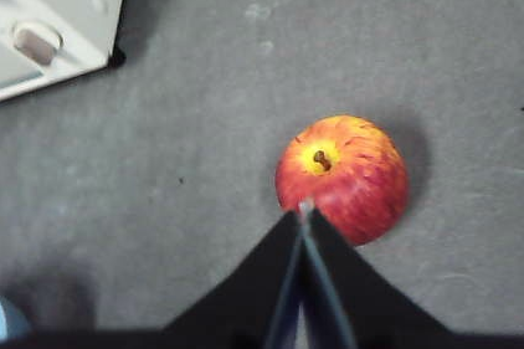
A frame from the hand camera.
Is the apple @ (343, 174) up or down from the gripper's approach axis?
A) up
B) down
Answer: B
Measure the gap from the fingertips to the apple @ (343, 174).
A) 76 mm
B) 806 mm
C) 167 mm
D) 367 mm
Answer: C
